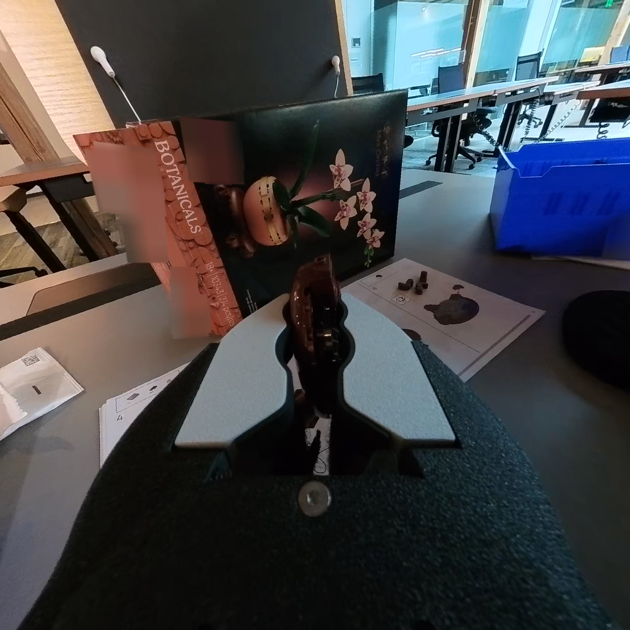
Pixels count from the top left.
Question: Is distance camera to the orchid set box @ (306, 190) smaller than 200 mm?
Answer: no

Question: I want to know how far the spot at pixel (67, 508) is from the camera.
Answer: Close to 171 mm.

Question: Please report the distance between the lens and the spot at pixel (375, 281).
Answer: That's 343 mm.

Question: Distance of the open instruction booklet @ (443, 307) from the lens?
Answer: I'd estimate 289 mm.

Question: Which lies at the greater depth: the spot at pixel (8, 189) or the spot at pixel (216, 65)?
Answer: The spot at pixel (8, 189) lies farther out.

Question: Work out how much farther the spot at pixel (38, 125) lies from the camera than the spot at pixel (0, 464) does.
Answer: Estimated 1528 mm.

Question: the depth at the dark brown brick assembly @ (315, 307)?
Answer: It's roughly 112 mm from the lens.

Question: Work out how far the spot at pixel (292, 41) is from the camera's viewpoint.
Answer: Depth: 306 mm.

